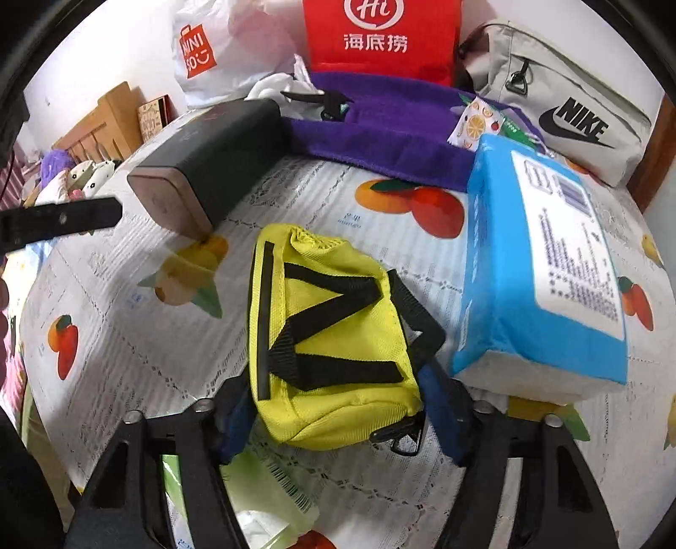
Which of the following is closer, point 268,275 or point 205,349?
point 268,275

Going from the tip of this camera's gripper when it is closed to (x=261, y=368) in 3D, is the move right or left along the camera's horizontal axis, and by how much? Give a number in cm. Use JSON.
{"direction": "left", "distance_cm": 3.1}

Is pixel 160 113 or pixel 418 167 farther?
pixel 160 113

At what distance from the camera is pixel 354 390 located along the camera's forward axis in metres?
0.092

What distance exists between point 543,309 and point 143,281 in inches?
9.46

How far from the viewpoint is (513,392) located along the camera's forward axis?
0.100 m

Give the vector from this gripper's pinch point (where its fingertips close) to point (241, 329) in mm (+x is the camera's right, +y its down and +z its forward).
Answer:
(-57, -13, 7)

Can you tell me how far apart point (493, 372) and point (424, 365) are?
0.095 feet

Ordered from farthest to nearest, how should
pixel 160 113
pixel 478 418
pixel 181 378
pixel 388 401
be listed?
pixel 160 113, pixel 181 378, pixel 388 401, pixel 478 418

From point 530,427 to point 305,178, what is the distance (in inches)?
8.55

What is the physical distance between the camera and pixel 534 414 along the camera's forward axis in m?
0.101

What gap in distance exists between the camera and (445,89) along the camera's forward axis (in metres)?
0.262

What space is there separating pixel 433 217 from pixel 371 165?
6.6 centimetres

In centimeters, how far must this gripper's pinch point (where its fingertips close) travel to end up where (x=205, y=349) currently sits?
7.9

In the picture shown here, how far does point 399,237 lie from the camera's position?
0.165 metres

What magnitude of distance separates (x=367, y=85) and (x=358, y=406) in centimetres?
39.3

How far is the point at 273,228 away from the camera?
0.126m

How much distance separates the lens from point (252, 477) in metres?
0.089

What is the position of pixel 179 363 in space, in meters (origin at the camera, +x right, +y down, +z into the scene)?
(-0.095, 0.045, 0.125)

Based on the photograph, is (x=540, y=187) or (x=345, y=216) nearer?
(x=540, y=187)

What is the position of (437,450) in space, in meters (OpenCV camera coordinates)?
(0.044, 0.077, 0.099)

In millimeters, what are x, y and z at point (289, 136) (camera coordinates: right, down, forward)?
(-48, -134, 200)

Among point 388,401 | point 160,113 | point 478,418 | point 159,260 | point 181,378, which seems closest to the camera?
point 478,418

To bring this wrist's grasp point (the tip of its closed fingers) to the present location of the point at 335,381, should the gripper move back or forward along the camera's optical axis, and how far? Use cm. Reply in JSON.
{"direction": "back", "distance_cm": 3.8}

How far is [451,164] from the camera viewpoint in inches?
6.72

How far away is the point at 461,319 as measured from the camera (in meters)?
0.127
